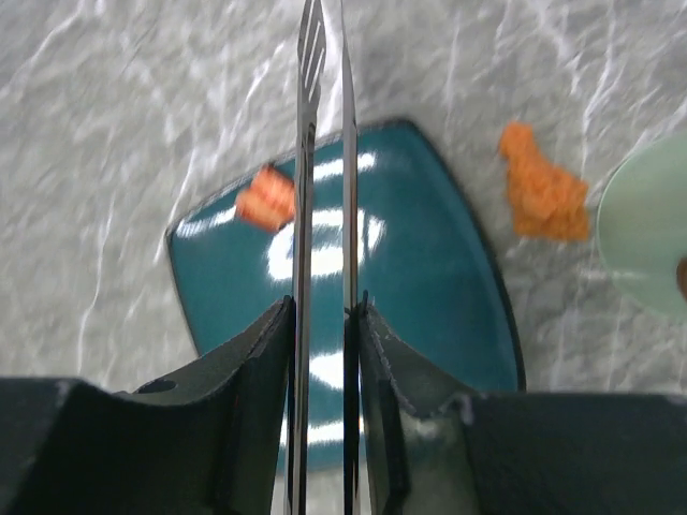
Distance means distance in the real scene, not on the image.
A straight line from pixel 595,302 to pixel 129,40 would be 34 cm long.
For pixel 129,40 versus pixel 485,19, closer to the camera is pixel 485,19.
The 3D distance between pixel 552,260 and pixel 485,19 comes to 15 cm.
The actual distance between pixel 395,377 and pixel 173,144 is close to 26 cm.
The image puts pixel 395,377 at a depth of 8 cm.
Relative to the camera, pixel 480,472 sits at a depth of 3 cm.
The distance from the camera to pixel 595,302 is 24 cm.
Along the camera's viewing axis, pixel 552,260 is 24 cm out.
